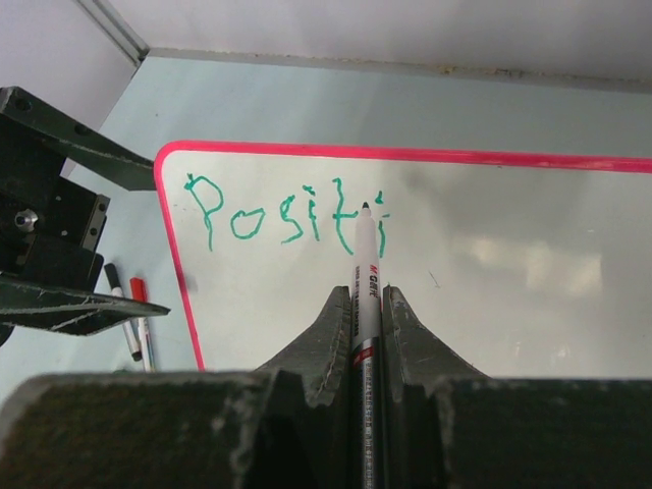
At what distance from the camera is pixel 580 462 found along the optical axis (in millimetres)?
29

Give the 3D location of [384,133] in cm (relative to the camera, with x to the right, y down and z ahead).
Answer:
(7.2, -13.4, 52.6)

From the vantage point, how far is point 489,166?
19.7 centimetres

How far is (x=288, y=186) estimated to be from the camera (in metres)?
0.251

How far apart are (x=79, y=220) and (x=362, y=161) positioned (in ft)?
0.766

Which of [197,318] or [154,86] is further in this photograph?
[154,86]

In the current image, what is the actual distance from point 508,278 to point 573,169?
0.203 ft

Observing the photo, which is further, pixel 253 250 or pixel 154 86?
pixel 154 86

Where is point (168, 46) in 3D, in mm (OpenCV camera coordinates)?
(-261, -331, 760)

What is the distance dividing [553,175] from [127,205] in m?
0.569

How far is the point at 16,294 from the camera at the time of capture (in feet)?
0.897

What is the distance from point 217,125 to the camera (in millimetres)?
631

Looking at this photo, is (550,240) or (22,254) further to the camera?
(22,254)

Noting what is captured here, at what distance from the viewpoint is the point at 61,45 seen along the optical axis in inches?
27.84

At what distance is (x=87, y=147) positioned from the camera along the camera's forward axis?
30.4 centimetres

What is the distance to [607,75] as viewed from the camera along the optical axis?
0.466 m

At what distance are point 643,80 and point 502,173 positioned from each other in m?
0.401

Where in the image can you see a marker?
[366, 250]
